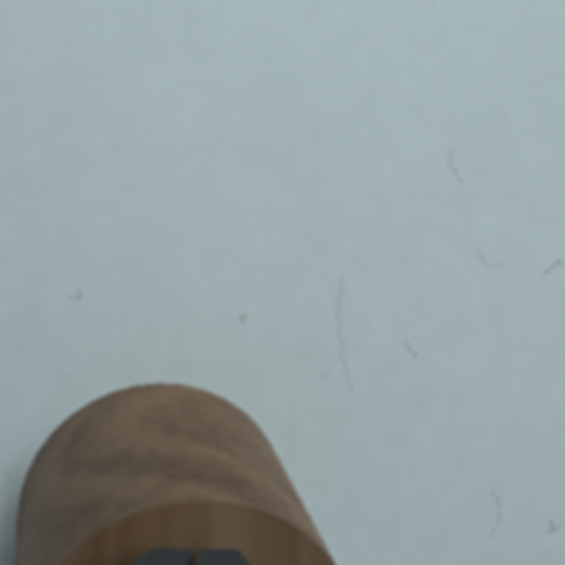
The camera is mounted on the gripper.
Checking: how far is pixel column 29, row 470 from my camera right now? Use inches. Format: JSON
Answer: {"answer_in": 6.3}
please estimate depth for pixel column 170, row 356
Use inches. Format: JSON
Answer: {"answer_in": 6.4}
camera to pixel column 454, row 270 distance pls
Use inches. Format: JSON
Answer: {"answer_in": 6.7}
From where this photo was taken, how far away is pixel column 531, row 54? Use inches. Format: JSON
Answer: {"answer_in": 6.4}
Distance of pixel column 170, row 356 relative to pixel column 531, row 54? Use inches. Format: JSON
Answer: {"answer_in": 3.0}
